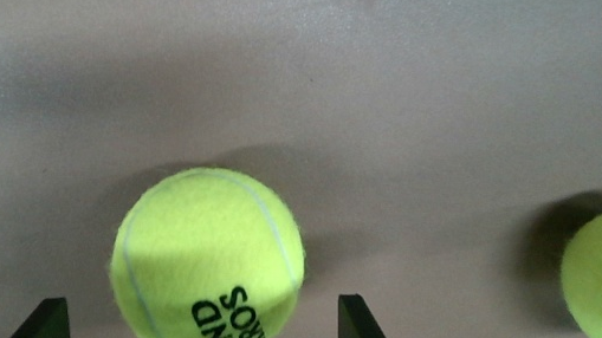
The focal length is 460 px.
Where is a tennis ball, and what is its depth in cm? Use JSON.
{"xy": [206, 272], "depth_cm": 13.2}
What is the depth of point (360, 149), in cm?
18.8
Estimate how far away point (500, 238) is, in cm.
19.6
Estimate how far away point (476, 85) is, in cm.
18.2
